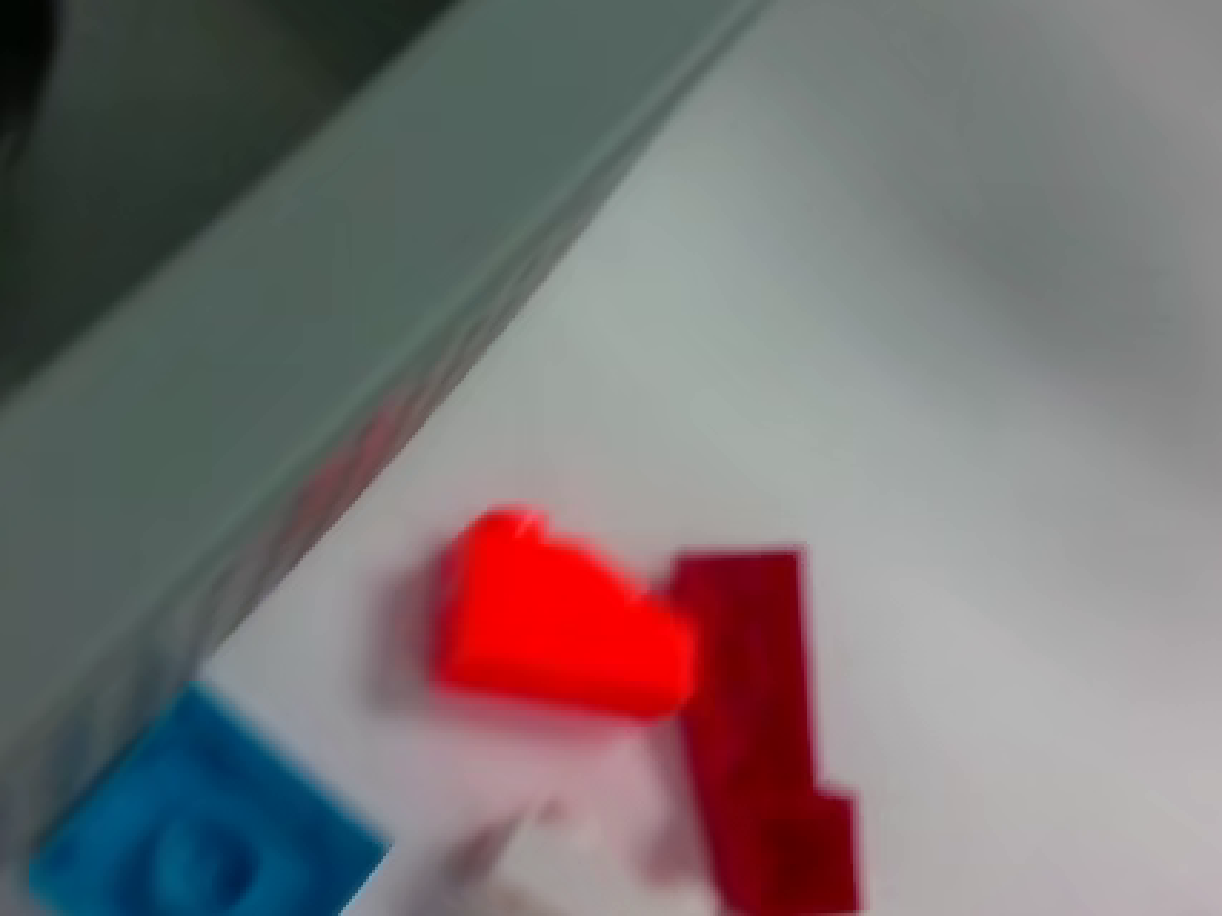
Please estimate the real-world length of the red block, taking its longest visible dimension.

3.4 centimetres

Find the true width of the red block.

2.2 centimetres

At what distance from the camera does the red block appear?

22.2 centimetres

